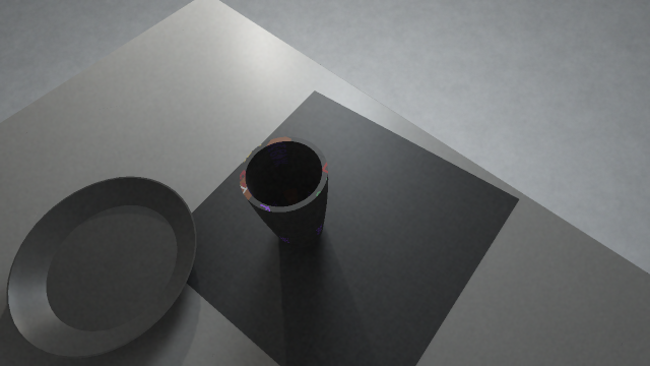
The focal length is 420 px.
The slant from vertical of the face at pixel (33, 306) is 55 degrees.
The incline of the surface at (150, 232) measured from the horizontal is 0 degrees.
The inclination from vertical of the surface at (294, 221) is 5 degrees.
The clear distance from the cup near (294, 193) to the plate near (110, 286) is 7.0 cm.
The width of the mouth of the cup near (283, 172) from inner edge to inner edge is 6.2 cm.
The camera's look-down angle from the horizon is 58 degrees.
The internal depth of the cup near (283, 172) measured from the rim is 9.4 cm.
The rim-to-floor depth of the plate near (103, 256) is 1.7 cm.
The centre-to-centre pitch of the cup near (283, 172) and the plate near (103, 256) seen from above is 18.7 cm.
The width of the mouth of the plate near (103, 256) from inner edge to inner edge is 17.6 cm.
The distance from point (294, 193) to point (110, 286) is 19.5 cm.
